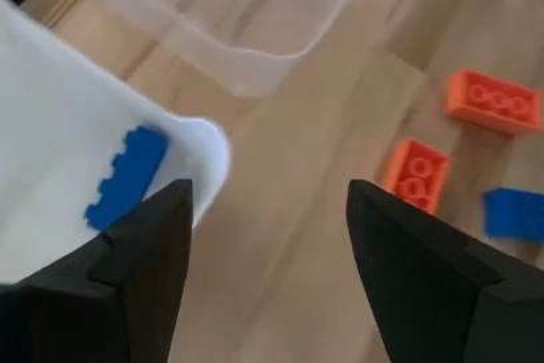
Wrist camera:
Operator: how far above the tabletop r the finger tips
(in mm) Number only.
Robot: 174
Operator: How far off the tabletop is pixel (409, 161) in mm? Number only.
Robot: 17
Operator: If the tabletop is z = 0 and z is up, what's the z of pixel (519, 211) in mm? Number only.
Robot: 22
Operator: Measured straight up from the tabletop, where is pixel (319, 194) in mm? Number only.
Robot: 0
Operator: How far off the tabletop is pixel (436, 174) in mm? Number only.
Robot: 19
